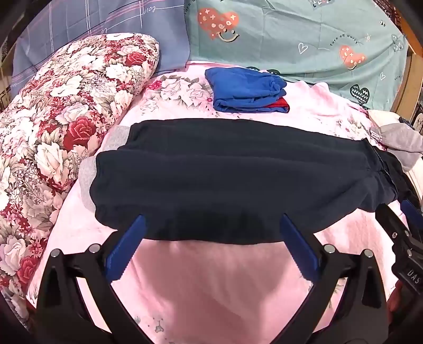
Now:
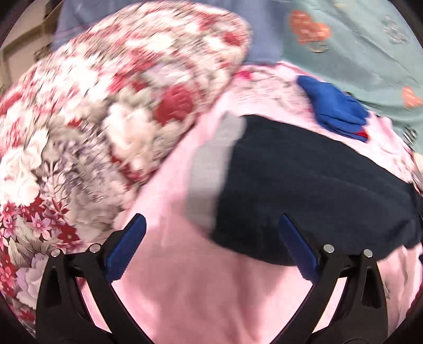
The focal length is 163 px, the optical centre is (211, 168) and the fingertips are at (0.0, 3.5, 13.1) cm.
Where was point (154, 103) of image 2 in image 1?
[61, 137]
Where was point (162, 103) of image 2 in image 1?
[66, 136]
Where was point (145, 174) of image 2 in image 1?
[63, 184]
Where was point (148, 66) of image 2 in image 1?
[60, 110]
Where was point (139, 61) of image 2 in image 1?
[54, 108]
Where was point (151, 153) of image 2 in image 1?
[64, 170]
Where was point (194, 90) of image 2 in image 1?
[92, 118]
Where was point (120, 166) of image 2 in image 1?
[46, 180]
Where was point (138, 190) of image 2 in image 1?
[63, 196]
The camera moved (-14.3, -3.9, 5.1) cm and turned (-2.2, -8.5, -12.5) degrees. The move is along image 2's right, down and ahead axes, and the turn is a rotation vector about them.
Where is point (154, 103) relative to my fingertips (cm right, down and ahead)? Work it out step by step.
Match in image 1: (61, 137)
Lens distortion: too large to triangulate
Depth ≈ 16.5 cm
Right of the camera ≈ -6.3 cm
Down from the camera ≈ -7.3 cm
Offset = (right, down, depth) − fingertips = (-6.3, -7.3, 16.5) − (0.0, 3.5, 13.1) = (-6.3, -10.8, 3.4) cm
Between the fingers? no
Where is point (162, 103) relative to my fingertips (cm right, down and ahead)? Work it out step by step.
Match in image 1: (66, 136)
Lens distortion: too large to triangulate
Depth ≈ 17.3 cm
Right of the camera ≈ -5.6 cm
Down from the camera ≈ -7.6 cm
Offset = (right, down, depth) − fingertips = (-5.6, -7.6, 17.3) − (0.0, 3.5, 13.1) = (-5.6, -11.1, 4.2) cm
Between the fingers? no
